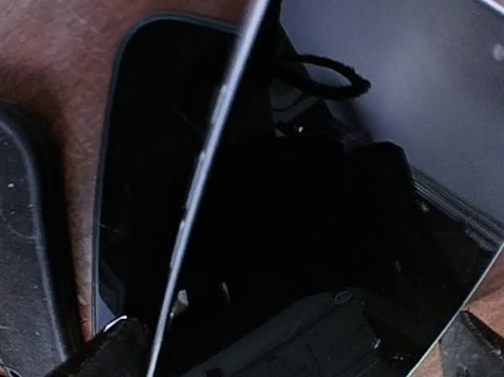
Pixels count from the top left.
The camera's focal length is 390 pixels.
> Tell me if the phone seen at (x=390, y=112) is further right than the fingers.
Yes.
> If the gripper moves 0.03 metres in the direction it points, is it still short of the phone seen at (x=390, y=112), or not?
No.
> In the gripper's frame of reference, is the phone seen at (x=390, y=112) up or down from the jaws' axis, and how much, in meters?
Up by 0.060 metres.
